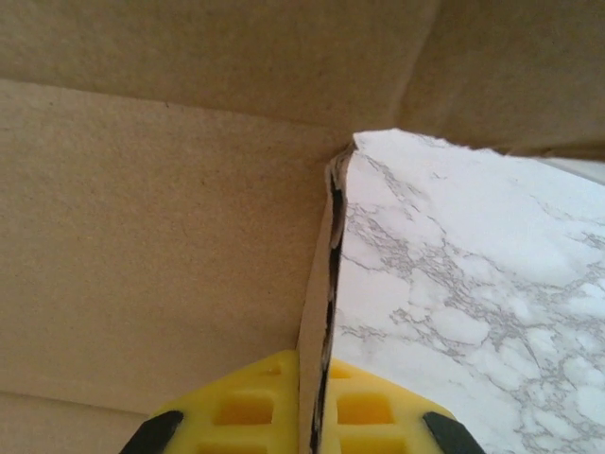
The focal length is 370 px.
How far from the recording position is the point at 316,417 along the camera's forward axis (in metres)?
0.061

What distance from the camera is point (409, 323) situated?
25.1 centimetres

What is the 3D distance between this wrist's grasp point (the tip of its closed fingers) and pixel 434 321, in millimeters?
185

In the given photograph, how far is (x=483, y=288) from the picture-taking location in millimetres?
268

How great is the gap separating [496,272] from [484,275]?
0.010m

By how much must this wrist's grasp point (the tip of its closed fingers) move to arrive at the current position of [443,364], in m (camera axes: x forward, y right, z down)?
(0.145, 0.090, 0.050)

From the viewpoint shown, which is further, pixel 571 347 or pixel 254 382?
pixel 571 347

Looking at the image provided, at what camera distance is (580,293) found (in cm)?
27.3

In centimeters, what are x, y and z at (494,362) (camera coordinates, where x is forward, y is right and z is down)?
(24.1, 12.6, 8.7)

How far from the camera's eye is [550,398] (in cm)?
23.2

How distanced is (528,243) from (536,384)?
4.26 inches

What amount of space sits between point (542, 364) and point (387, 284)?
112 mm

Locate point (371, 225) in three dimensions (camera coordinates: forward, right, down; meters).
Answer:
(0.289, 0.053, -0.004)

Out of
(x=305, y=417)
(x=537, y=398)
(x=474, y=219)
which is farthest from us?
(x=474, y=219)

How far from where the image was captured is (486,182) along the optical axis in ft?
1.055

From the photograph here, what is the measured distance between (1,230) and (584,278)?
1.148 ft

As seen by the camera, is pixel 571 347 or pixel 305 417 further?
pixel 571 347

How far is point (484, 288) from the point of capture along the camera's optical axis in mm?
268

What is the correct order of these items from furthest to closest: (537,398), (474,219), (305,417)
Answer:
(474,219)
(537,398)
(305,417)

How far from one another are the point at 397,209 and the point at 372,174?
39mm

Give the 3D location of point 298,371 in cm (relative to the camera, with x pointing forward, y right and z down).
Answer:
(8.0, -0.1, 3.0)

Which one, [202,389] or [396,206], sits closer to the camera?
[202,389]

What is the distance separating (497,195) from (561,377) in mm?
147

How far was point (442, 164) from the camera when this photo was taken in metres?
0.328

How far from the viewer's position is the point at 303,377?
75 millimetres

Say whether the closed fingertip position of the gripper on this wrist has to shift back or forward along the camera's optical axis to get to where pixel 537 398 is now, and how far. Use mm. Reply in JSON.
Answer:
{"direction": "forward", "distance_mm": 138}

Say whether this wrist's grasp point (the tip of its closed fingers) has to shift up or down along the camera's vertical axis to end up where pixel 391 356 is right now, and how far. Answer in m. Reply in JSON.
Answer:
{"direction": "down", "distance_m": 0.045}
